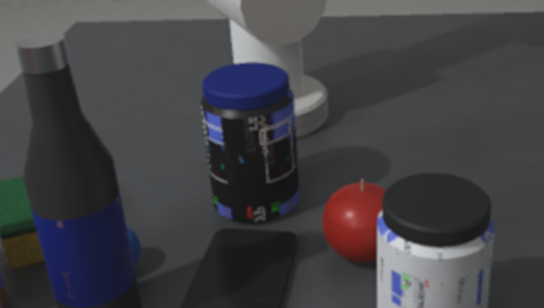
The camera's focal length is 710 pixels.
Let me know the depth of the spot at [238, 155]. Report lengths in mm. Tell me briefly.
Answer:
Somewhere near 631 millimeters.
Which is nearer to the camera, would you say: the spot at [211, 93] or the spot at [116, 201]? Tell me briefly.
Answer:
Looks like the spot at [116, 201].
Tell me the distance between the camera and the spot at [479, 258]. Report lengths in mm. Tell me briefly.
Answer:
Looks like 465 millimeters.
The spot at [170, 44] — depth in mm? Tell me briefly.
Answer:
Somewhere near 1120 millimeters.
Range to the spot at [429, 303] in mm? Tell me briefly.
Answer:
Maybe 475 millimeters.
